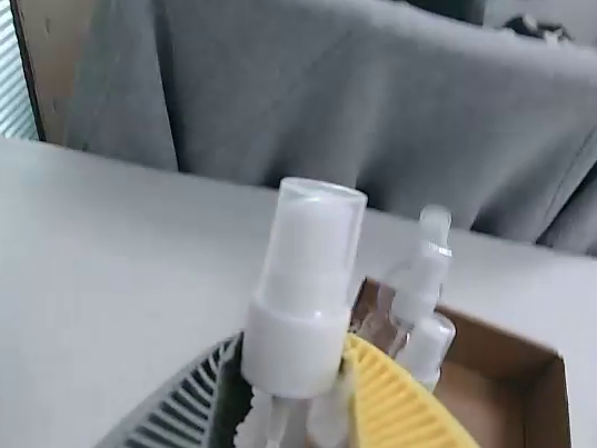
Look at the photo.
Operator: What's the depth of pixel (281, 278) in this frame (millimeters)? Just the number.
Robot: 109
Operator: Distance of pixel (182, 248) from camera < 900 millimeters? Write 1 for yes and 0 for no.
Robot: 1
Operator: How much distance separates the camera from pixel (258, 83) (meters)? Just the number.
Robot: 0.457
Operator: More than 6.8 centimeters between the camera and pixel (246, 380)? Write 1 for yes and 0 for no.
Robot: 1
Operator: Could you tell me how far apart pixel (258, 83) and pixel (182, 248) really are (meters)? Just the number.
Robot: 0.162
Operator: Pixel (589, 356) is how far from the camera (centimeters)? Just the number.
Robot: 40.8
